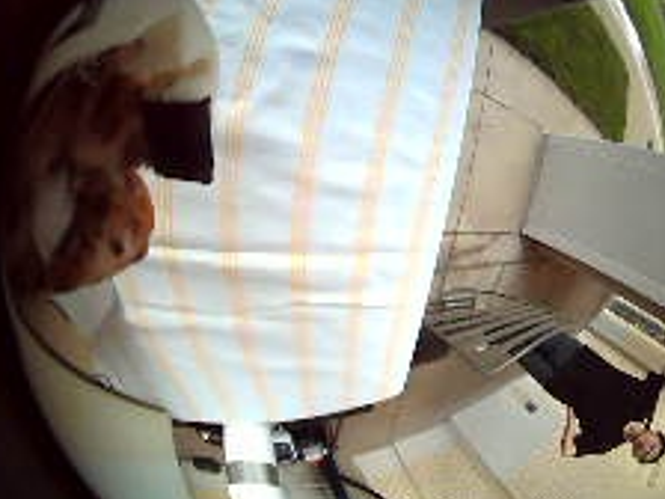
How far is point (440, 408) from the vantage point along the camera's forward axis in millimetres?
2198

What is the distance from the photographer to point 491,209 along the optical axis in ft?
3.701

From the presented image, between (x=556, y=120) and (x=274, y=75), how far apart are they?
77.12 inches

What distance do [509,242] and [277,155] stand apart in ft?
5.527

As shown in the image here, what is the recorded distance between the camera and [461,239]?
3.868 ft

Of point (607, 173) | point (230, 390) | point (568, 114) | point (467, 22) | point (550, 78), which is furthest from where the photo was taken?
point (568, 114)

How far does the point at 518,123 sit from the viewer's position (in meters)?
0.901

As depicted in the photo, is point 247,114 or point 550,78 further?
point 550,78

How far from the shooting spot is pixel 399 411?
76.09 inches

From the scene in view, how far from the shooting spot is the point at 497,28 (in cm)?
62.5

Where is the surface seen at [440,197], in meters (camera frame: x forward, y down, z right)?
(0.225, -0.057, 0.118)

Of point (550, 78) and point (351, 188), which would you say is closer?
point (351, 188)

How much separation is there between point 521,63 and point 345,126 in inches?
60.69

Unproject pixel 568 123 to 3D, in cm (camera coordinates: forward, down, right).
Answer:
(91.8, -99.1, 178.3)

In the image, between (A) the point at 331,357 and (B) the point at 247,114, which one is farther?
(A) the point at 331,357

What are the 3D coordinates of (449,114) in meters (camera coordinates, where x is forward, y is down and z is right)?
(0.186, -0.143, 0.115)

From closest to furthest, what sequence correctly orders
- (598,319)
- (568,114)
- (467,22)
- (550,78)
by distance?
(467,22)
(550,78)
(568,114)
(598,319)

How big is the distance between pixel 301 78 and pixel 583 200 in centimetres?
163.1

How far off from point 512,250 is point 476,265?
37.6 cm

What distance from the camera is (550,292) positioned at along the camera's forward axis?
5.692 feet

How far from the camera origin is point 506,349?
34.8 cm

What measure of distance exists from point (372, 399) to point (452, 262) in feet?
3.653

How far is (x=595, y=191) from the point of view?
675 mm
